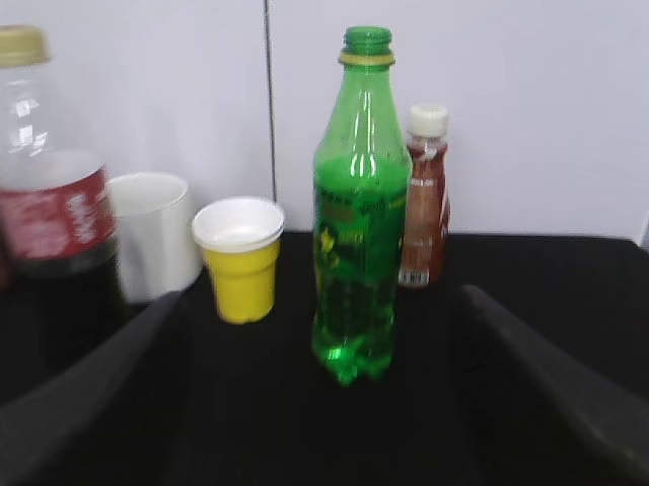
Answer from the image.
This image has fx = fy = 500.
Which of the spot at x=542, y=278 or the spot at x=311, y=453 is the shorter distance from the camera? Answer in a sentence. Between the spot at x=542, y=278 and the spot at x=311, y=453, the one that comes first in depth is the spot at x=311, y=453.
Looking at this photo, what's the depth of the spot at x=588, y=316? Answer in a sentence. Measured from the camera, the spot at x=588, y=316 is 49 centimeters away.
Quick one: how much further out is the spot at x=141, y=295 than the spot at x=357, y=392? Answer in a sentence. The additional distance from the camera to the spot at x=141, y=295, beyond the spot at x=357, y=392, is 10 centimeters.
